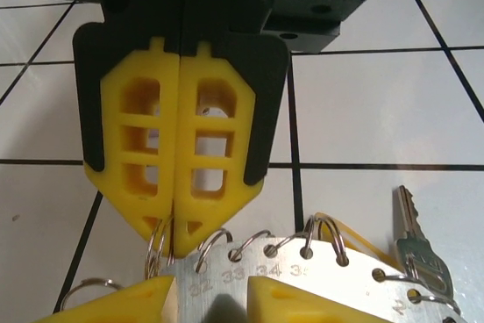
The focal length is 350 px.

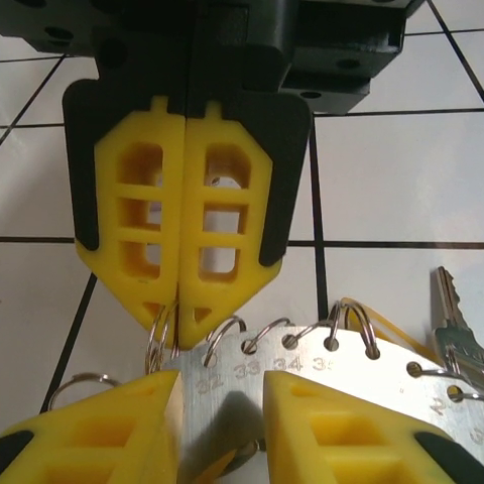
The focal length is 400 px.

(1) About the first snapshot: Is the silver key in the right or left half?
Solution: Right.
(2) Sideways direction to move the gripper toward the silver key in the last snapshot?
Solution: Right.
